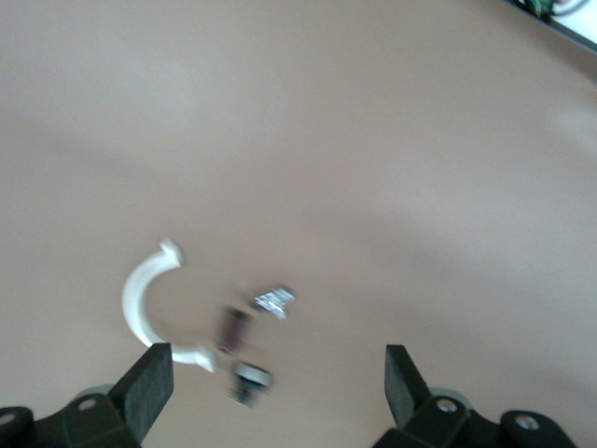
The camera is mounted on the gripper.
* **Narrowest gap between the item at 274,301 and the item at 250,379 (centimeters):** 8.6
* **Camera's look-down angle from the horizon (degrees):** 80
